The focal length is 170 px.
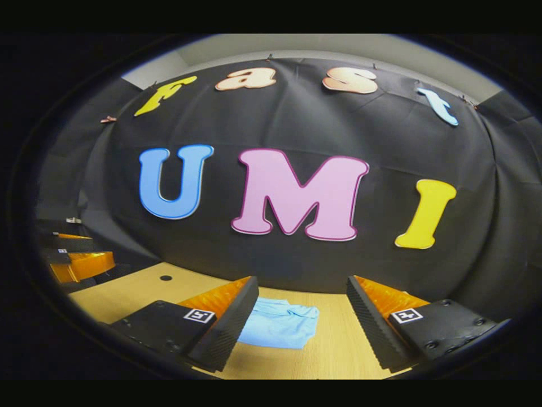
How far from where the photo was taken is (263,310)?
48.7 centimetres

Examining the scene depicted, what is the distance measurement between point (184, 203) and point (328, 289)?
633 millimetres

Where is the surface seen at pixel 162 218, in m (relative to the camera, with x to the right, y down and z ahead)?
(-0.441, 0.052, 0.562)

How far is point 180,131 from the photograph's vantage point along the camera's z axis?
51.7 centimetres

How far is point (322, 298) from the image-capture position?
1.865ft

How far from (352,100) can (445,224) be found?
2.029 feet

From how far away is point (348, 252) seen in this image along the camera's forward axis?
0.477 metres

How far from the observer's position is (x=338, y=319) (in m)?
0.420

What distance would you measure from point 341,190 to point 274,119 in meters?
0.312

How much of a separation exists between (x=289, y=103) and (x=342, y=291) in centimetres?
76.7

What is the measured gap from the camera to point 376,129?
39.7cm

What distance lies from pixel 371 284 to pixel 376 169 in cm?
43.2

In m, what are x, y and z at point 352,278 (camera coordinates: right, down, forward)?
(0.067, 0.073, 0.121)

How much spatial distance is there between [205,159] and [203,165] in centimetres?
2.6

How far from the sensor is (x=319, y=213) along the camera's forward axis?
469 mm

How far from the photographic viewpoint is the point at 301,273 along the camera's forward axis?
527 mm

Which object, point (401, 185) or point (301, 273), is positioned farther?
point (301, 273)

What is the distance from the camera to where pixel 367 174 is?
426 mm

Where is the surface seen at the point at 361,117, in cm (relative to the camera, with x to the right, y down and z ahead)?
(25.7, -31.3, 40.1)

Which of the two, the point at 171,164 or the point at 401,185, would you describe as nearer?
the point at 401,185
